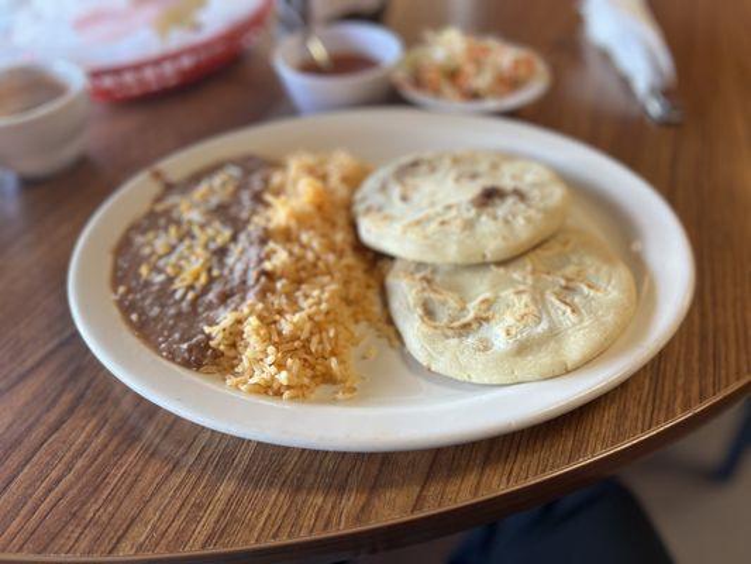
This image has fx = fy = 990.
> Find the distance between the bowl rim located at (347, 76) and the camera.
68.6 cm
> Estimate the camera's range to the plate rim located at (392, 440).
46.1 cm
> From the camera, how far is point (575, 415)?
48.2 cm
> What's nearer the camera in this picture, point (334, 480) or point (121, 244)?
point (334, 480)
